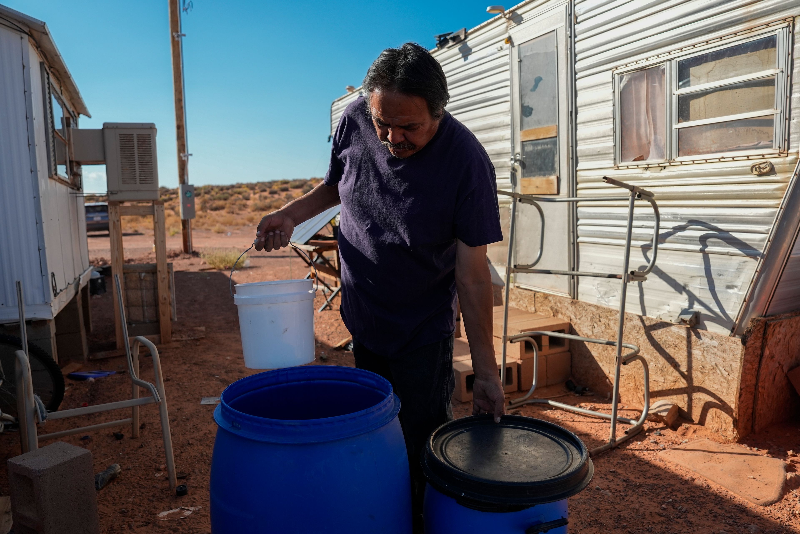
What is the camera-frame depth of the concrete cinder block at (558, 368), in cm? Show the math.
Opposite edges: (558, 352), (558, 383)
Physical size parallel to the image plane ~ 28.4 cm
Size in the image = 383 - 352 = 31 px
Focal length ~ 560 px
Distance from the camera = focal length * physical size / size in the image = 560 * 28.4 / 31 = 513.0 cm
